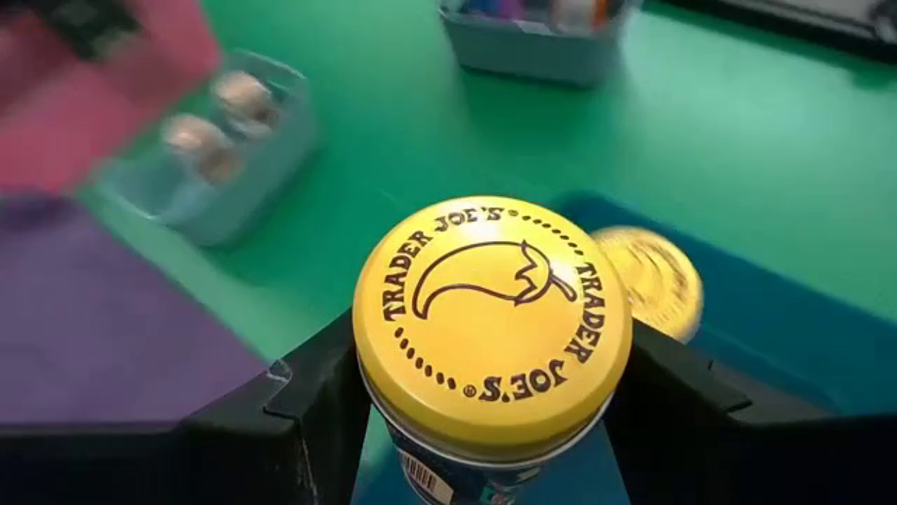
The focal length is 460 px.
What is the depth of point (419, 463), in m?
0.086
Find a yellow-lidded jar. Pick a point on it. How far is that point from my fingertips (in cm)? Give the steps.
Where the fingertips would meet: pixel (491, 328), depth ≈ 10.9 cm
Yellow-lidded jar: pixel (655, 268), depth ≈ 17.8 cm
Forward = object depth - fingertip depth = 17.8 - 10.9 = 6.9 cm
Right of the fingertips ≈ 7.1 cm
Down from the fingertips ≈ -1.1 cm
Distance = sqrt(forward^2 + right^2 + down^2) = sqrt(6.9^2 + 7.1^2 + (-1.1)^2) = 10.0 cm
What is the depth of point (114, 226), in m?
0.398
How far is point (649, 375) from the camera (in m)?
0.077
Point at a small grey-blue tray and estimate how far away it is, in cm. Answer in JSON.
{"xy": [206, 211], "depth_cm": 31.2}
